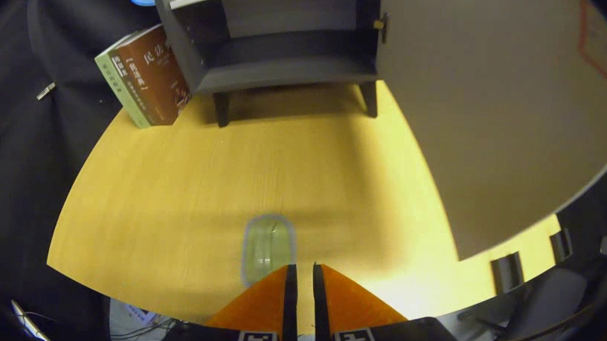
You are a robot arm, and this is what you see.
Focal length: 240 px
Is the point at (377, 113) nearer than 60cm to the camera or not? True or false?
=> True.
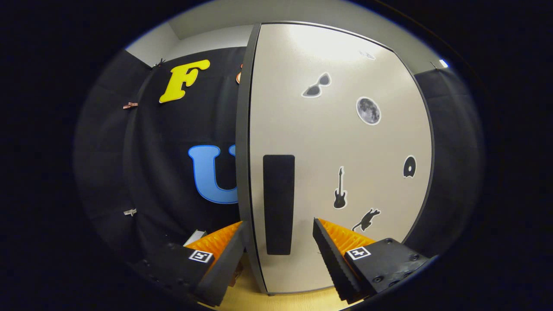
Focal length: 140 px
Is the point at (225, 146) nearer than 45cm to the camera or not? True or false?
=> False.
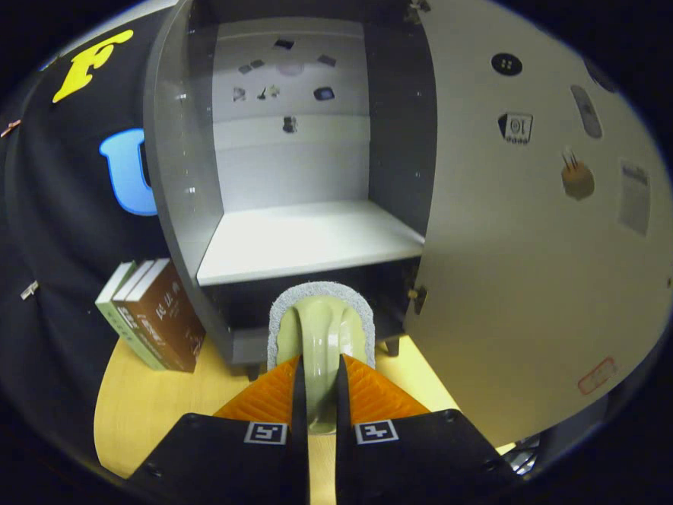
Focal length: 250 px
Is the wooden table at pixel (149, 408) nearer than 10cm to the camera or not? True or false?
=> False.
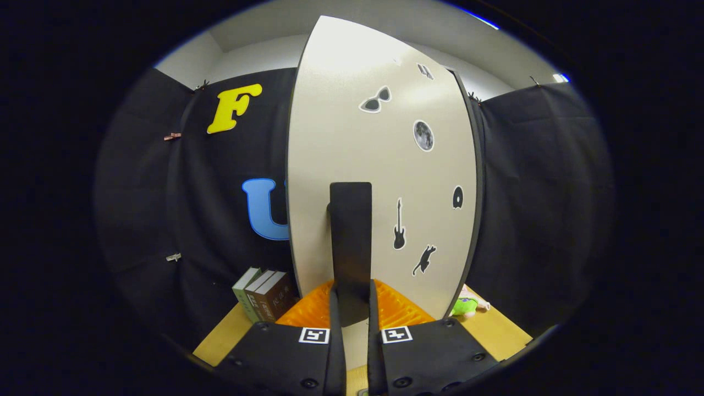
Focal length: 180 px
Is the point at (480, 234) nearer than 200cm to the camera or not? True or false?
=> True.
